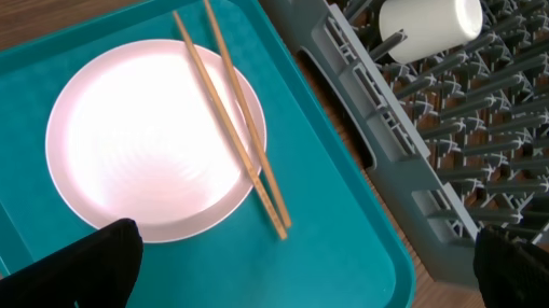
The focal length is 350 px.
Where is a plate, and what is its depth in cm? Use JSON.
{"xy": [143, 166], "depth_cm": 32.3}
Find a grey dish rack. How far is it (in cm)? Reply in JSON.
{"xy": [504, 125], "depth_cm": 43.2}
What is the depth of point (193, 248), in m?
0.324
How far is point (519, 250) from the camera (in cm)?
7.7
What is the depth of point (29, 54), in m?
0.309
